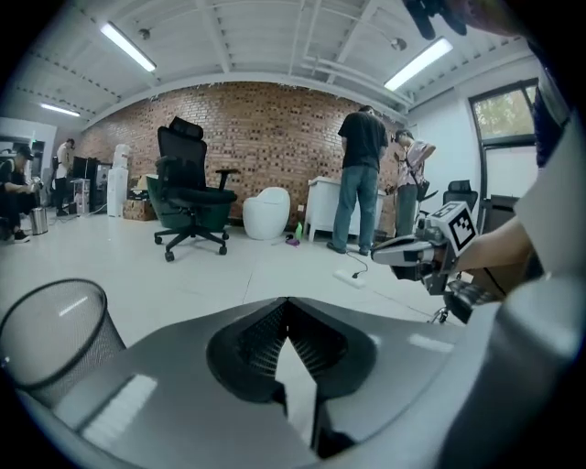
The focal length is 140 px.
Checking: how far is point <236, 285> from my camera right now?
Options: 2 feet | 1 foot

2 feet

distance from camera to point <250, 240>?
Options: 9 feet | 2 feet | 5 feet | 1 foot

5 feet

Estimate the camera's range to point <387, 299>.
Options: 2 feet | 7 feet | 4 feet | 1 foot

2 feet

